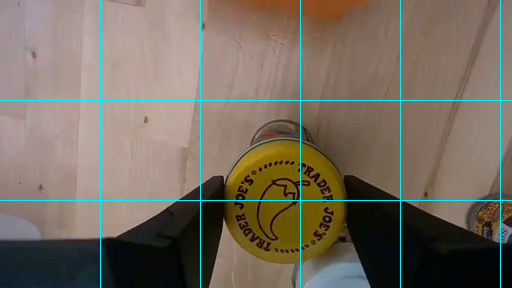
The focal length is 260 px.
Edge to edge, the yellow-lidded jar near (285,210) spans 5cm.
